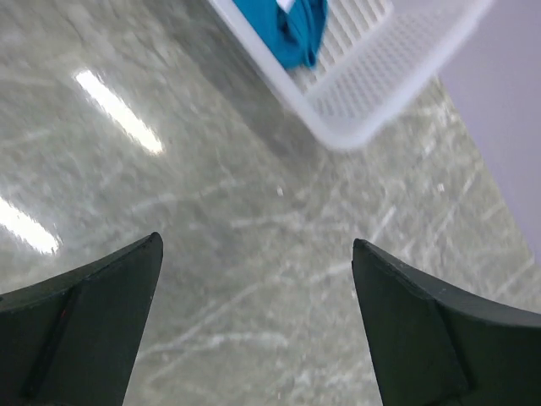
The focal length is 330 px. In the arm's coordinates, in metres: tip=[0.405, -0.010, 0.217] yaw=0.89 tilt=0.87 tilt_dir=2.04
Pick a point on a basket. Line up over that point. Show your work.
Basket: at (372, 93)
Going straight down, the gripper lands at: (176, 203)
Offset right in the image ≈ 0.169 m
Offset up in the image ≈ 0.107 m
Image right, in the arm's axes = (cos(yaw), sin(yaw)) = (cos(0.89), sin(0.89)) = (0.629, 0.777)
Image up, in the arm's axes = (-sin(yaw), cos(yaw)) = (-0.777, 0.629)
Move = offset right · image right + offset up · image up = 0.169 · (0.629, 0.777) + 0.107 · (-0.777, 0.629) = (0.023, 0.199) m
New position = tip + move = (0.405, -0.010) + (0.023, 0.199) = (0.428, 0.189) m
Length of the move = √(0.023² + 0.199²) = 0.200 m
Lined up to begin with (within 0.02 m)? 0.200 ≥ 0.02, so no
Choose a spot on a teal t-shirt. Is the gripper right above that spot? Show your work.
Teal t-shirt: at (292, 30)
Going straight down, the gripper lands at: (176, 203)
Offset right in the image ≈ 0.101 m
Offset up in the image ≈ 0.167 m
Image right, in the arm's axes = (cos(yaw), sin(yaw)) = (cos(0.89), sin(0.89)) = (0.629, 0.777)
Image up, in the arm's axes = (-sin(yaw), cos(yaw)) = (-0.777, 0.629)
Move = offset right · image right + offset up · image up = 0.101 · (0.629, 0.777) + 0.167 · (-0.777, 0.629) = (-0.066, 0.184) m
New position = tip + move = (0.405, -0.010) + (-0.066, 0.184) = (0.339, 0.174) m
Length of the move = √((-0.066)² + 0.184²) = 0.195 m
Lined up (within 0.02 m)? 0.195 ≥ 0.02, so no
